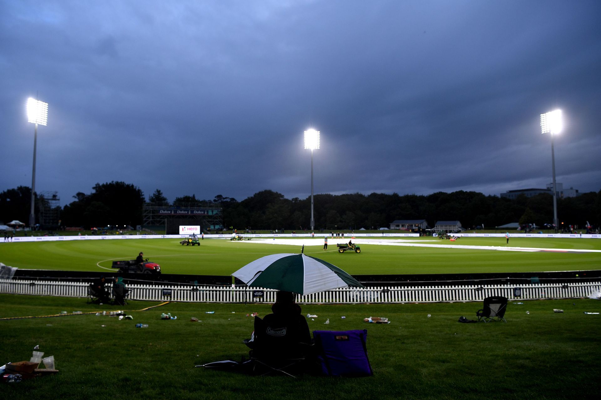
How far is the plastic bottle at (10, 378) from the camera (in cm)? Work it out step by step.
Opposite edges: (1, 377), (22, 378)
Physical size ≈ 29.1 cm
Size in the image = √((22 − 1)² + (378 − 377)²) = 21 px
Focal length ≈ 380 px
Distance from the camera = focal length × physical size / size in the image = 380 × 29.1 / 21 = 526.6 cm
